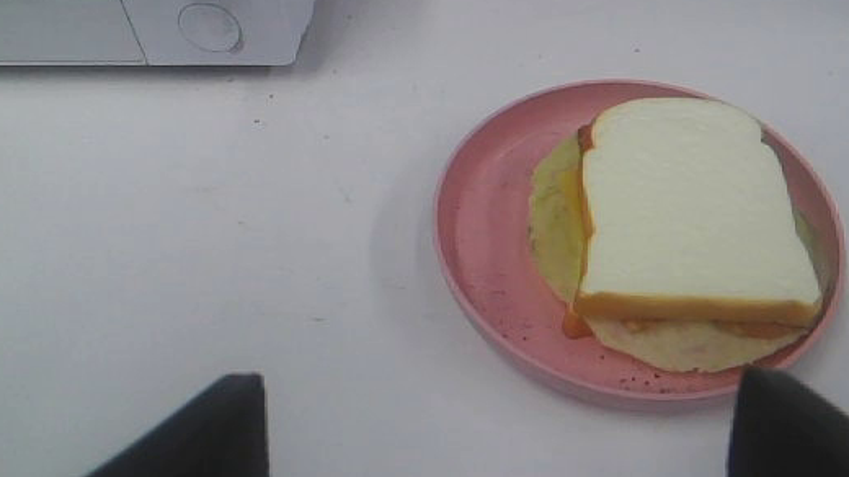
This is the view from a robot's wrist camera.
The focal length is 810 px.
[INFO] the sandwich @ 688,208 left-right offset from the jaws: right by 9.6 cm
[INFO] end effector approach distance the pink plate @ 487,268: 29.0 cm
